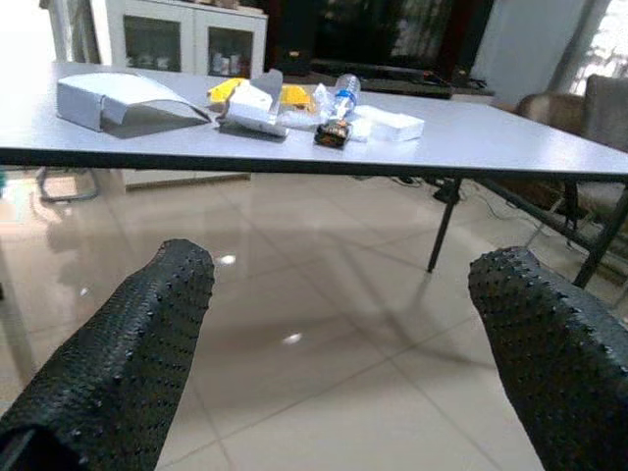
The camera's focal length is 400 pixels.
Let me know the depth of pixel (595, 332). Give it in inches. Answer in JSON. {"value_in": 2.5}
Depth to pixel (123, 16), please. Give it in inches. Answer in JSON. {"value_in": 56.5}
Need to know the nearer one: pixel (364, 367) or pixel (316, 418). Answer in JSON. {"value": "pixel (316, 418)"}
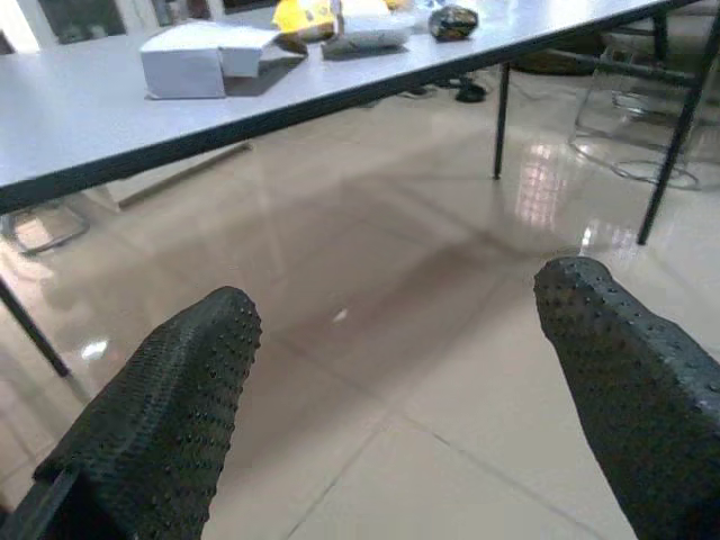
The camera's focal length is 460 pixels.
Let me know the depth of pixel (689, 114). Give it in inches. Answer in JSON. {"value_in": 40.3}
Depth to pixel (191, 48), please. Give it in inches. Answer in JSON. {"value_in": 18.1}
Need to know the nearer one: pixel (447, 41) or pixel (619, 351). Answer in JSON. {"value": "pixel (619, 351)"}
